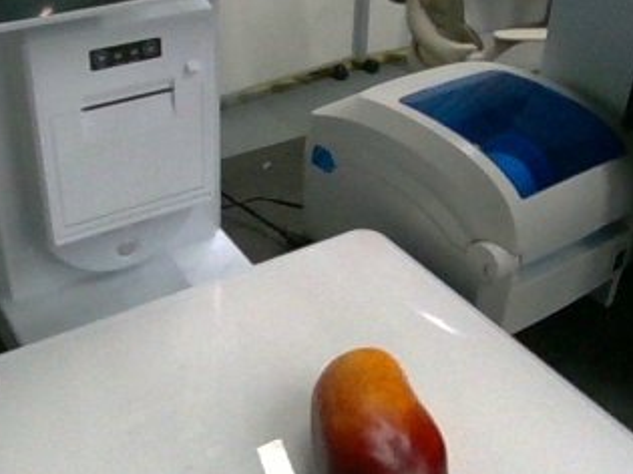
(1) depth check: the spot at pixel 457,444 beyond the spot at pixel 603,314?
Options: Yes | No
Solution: No
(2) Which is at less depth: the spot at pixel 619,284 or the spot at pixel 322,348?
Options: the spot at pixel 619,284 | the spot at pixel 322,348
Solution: the spot at pixel 322,348
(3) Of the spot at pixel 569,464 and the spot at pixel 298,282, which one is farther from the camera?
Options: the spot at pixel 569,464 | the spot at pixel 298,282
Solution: the spot at pixel 298,282
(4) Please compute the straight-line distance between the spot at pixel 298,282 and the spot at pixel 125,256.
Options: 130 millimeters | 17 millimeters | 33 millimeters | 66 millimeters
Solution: 130 millimeters
